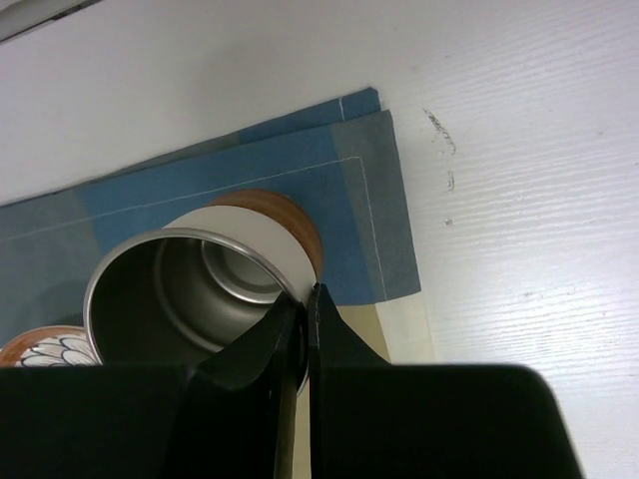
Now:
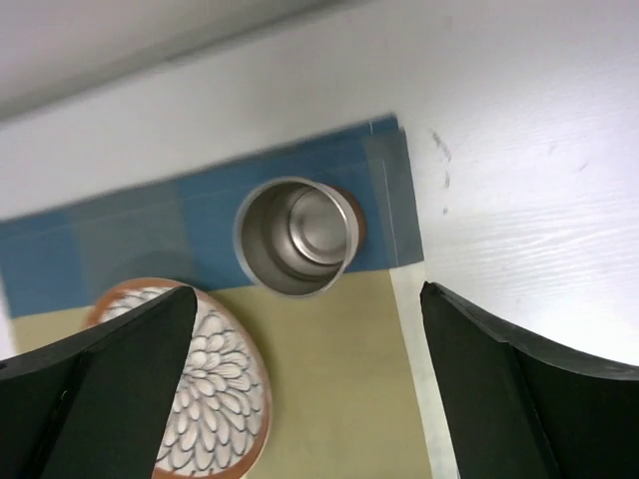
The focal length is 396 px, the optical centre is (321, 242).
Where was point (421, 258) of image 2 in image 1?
[418, 289]
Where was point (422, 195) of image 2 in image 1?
[417, 202]
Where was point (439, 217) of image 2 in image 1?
[441, 231]
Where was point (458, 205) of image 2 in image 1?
[467, 214]
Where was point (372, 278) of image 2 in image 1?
[352, 315]
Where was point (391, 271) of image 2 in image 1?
[378, 307]
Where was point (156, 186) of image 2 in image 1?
[55, 199]
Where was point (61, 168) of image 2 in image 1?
out of view
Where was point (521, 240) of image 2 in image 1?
[554, 261]
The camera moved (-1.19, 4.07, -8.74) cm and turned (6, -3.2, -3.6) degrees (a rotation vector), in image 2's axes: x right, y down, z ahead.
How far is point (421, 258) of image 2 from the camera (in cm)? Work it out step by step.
In image 1: (418, 289)
Lens distortion: small
Without the rotation = (418, 289) rotated by (-6, 3.2, 3.6) degrees = (439, 340)
Shift in y = 340 − 258 = 82 px
Pixels from centre = 340 − 242 = 98 px
Depth = (focal length × move down − pixels from centre × move ahead) ÷ shift = (396 × 4.07 − 98 × (-8.74)) ÷ 82 = (1611.72 − (-856.52)) ÷ 82 = 2468.24 ÷ 82 = 30.1 cm
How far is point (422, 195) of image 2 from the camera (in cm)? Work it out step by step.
In image 1: (417, 202)
Lens distortion: small
Without the rotation = (417, 202) rotated by (-6, 3.2, 3.6) degrees = (441, 250)
Shift in y = 250 − 195 = 55 px
Pixels from centre = 250 − 242 = 8 px
Depth = (focal length × move down − pixels from centre × move ahead) ÷ shift = (396 × 4.07 − 8 × (-8.74)) ÷ 55 = (1611.72 − (-69.92)) ÷ 55 = 1681.64 ÷ 55 = 30.6 cm
